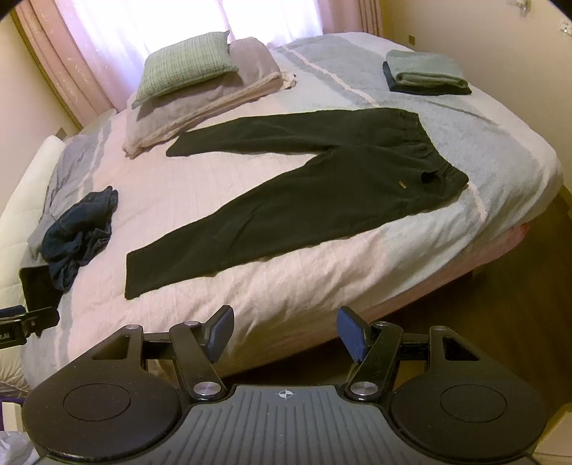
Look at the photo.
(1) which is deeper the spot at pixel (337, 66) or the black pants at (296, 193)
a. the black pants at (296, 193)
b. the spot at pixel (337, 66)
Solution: b
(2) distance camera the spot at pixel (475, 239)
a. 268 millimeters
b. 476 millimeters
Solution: b
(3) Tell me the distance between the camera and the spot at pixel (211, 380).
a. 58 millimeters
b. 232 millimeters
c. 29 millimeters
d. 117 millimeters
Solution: a
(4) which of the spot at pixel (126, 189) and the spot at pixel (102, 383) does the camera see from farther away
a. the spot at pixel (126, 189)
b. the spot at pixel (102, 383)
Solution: a
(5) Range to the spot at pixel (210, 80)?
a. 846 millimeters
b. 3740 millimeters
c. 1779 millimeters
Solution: a
